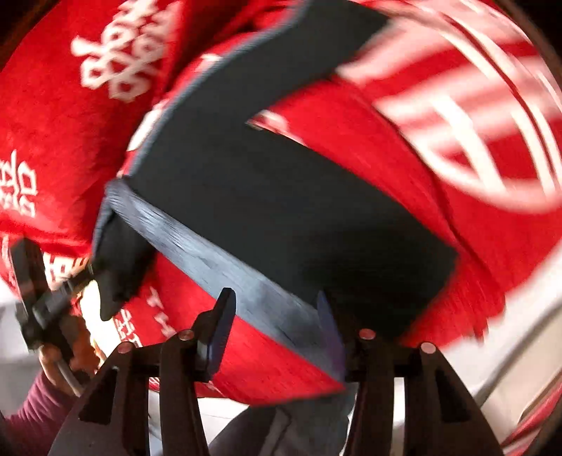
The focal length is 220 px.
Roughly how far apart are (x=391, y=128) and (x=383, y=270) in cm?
10.9

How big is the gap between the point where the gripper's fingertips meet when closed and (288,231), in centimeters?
5.2

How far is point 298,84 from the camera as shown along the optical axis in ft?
0.528

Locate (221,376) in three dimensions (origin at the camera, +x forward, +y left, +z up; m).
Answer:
(0.230, 0.070, -0.176)

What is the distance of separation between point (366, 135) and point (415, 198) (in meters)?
0.059

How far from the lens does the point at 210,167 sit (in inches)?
7.38

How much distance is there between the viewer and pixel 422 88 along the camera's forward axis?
0.108 m

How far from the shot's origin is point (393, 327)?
0.132m

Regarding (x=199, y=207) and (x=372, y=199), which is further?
(x=199, y=207)

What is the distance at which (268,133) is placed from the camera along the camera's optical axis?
0.168 metres

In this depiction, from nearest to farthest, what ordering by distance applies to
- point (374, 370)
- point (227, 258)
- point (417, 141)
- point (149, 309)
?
point (374, 370)
point (417, 141)
point (227, 258)
point (149, 309)

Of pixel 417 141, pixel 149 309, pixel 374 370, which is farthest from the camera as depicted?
pixel 149 309

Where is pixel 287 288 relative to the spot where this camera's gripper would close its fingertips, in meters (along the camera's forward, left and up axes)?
(0.027, -0.008, 0.000)

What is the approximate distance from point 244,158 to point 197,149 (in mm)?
60

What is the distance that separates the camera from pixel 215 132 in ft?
0.619

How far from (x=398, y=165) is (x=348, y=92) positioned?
7.7 cm

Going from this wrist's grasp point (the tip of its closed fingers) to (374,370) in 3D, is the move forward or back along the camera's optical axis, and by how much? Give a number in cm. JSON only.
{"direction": "back", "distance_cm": 7.3}

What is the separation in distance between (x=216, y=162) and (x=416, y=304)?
20.5 cm

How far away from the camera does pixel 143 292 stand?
0.283m

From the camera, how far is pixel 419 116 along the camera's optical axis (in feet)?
0.380

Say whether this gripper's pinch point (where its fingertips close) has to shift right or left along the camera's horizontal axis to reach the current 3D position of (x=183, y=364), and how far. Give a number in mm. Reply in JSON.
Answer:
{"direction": "left", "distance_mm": 33}

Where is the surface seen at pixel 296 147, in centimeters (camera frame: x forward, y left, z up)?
(15.9, -1.7, 7.2)

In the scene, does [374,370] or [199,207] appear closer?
[374,370]

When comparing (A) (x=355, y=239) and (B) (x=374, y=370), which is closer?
(B) (x=374, y=370)

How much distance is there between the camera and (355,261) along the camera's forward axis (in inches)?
5.62

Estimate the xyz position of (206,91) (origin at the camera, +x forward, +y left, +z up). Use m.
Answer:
(0.201, 0.082, 0.174)

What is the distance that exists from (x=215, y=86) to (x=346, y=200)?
196 mm
